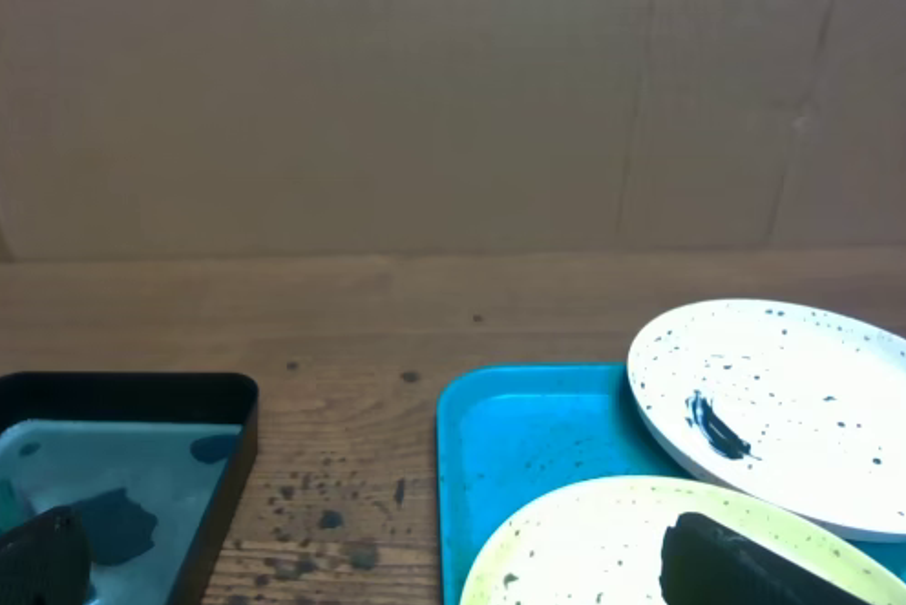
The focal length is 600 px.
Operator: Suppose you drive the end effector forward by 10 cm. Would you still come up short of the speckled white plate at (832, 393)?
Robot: Yes.
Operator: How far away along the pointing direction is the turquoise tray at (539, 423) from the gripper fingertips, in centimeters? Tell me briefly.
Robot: Roughly 24 cm ahead of the tips.
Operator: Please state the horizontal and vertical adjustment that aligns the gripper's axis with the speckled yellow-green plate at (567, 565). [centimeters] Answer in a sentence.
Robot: Jog 9 cm to the right and 15 cm down.
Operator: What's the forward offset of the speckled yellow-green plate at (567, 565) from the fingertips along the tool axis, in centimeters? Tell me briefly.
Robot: Close to 13 cm.
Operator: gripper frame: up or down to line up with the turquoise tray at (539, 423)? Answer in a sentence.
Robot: To aim directly at the turquoise tray at (539, 423), the end effector must shift, in its own frame, down.
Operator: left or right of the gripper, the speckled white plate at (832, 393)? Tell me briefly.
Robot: Easy: right.
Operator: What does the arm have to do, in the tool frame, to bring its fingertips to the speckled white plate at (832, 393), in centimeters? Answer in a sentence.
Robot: The TCP reaches the speckled white plate at (832, 393) after a tool-frame translation of 28 cm to the right, 12 cm down and 23 cm forward.
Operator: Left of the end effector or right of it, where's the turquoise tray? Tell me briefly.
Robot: Right, no doubt.
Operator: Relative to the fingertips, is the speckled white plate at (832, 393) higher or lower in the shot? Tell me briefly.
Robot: In the shot, the speckled white plate at (832, 393) appears higher than the fingertips.
